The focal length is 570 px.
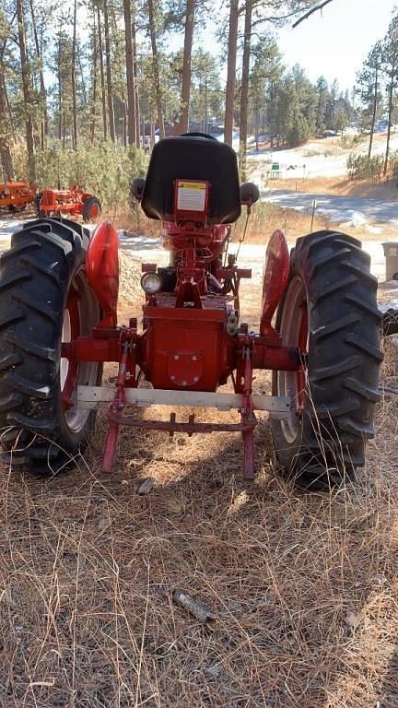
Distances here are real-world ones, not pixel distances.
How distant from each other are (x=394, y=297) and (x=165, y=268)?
155 inches

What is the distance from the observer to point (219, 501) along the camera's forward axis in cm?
287

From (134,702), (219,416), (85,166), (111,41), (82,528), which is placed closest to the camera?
(134,702)

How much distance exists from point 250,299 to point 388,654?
5.93 metres

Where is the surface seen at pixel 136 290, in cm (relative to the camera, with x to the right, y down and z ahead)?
(-80, -82, 736)

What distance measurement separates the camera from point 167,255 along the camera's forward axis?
1091cm

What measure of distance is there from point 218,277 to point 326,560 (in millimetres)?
2911

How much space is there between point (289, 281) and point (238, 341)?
0.64m

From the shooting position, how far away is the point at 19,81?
2556 cm

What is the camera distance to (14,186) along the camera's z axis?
17078mm

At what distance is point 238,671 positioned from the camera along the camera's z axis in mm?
1884

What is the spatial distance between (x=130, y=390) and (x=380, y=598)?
144cm

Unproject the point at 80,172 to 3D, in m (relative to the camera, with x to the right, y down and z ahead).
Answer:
(-3.91, -5.98, 18.80)

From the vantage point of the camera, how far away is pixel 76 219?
51.8 ft

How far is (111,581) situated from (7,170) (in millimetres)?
21435

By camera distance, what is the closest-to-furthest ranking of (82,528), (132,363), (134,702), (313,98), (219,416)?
(134,702), (82,528), (132,363), (219,416), (313,98)

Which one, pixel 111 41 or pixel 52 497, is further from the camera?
pixel 111 41

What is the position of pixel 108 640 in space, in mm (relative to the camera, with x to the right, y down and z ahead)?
(-314, 991, 1972)

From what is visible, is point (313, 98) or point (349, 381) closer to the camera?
point (349, 381)

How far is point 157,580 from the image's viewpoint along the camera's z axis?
228cm

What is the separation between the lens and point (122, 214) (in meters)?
15.9

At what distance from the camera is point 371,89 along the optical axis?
133 feet

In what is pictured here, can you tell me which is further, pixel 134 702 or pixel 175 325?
pixel 175 325
